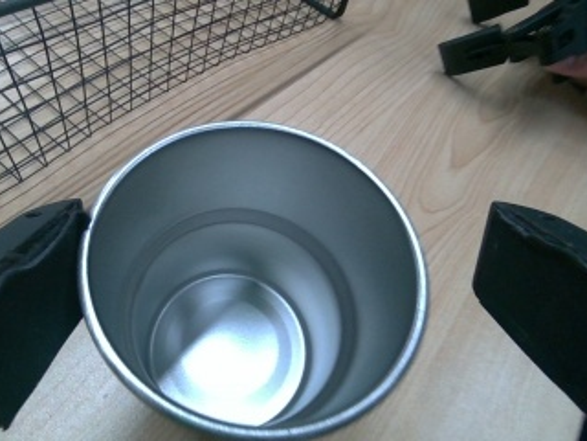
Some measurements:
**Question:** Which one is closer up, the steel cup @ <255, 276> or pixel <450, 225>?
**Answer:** the steel cup @ <255, 276>

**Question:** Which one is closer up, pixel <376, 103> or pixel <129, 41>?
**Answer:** pixel <129, 41>

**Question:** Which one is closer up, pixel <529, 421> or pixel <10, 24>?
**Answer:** pixel <529, 421>

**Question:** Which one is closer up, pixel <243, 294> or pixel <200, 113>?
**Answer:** pixel <243, 294>

